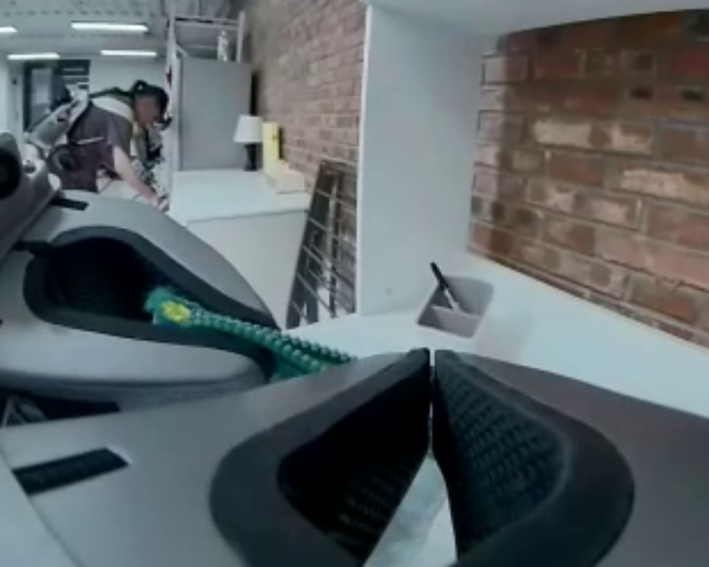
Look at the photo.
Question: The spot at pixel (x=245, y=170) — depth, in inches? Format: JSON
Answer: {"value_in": 92.0}

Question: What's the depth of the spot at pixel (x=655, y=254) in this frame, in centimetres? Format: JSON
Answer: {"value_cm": 39.2}

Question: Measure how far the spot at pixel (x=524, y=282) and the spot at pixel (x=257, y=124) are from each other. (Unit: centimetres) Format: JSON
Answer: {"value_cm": 204.2}

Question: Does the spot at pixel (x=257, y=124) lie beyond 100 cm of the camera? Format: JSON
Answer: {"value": true}

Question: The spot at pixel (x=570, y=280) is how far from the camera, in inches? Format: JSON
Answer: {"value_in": 21.1}

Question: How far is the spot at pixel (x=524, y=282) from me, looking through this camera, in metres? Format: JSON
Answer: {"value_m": 0.537}

